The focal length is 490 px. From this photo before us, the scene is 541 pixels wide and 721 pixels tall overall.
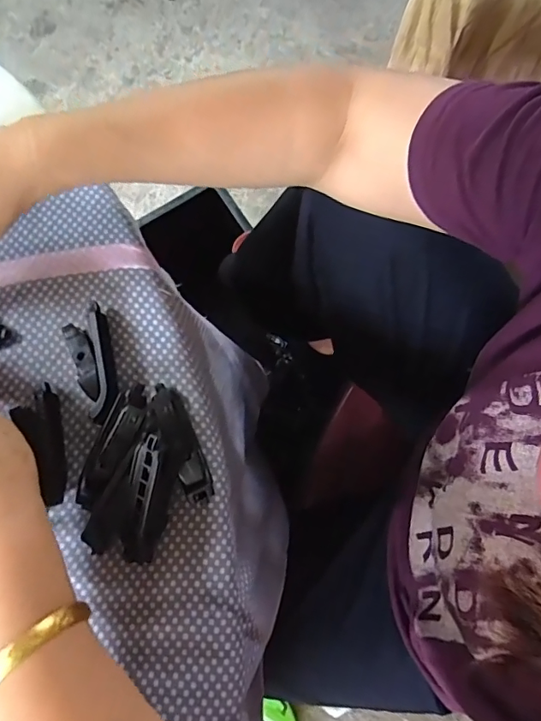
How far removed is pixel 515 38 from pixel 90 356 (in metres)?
0.661

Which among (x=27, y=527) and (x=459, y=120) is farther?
(x=459, y=120)

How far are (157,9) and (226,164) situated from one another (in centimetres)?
142.2

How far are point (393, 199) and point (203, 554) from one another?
0.839ft

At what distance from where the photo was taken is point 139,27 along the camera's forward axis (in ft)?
4.542

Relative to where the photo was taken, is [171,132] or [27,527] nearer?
[27,527]

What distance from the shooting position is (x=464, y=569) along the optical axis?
309 mm

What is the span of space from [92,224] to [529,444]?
12.13 inches

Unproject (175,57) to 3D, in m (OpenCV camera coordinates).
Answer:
(-0.267, -0.847, 1.379)

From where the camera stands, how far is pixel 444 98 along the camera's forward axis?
10.78 inches

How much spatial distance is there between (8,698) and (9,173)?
25.3 cm

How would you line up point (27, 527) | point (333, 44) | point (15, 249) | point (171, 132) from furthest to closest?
point (333, 44) → point (15, 249) → point (171, 132) → point (27, 527)

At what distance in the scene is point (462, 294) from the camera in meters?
0.402

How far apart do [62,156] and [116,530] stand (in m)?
0.214

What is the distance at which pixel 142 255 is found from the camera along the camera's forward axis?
33.2cm

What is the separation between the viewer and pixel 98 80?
1.367m

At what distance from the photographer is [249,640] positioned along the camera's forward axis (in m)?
0.292

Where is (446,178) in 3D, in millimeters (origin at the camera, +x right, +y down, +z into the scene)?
(98, -102, 275)

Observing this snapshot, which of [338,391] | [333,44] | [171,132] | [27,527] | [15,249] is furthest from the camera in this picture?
[333,44]

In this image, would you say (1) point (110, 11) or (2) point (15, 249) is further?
(1) point (110, 11)

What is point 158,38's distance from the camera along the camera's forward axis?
137.8cm

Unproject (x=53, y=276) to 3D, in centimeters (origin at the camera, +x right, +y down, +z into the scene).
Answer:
(-14.4, -5.6, 32.6)

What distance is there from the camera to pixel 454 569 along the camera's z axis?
321 mm
